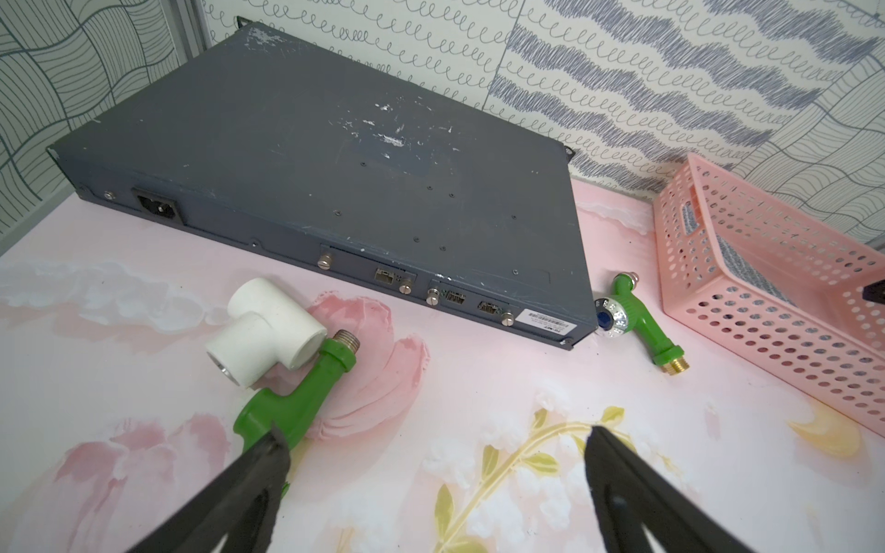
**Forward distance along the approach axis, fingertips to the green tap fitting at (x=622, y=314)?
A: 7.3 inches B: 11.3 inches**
A

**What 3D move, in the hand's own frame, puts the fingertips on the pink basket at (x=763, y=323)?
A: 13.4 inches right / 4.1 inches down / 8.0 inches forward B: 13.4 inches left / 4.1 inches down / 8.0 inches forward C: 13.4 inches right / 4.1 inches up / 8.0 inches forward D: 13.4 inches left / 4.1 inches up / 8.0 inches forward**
A

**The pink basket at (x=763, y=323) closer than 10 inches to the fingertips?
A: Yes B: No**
B

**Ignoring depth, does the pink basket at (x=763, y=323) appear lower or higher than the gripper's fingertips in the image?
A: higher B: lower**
A

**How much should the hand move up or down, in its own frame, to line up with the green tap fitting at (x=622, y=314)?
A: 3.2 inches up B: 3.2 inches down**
B

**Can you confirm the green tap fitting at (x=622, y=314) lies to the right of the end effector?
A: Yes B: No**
A

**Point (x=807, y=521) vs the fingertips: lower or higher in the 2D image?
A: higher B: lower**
B

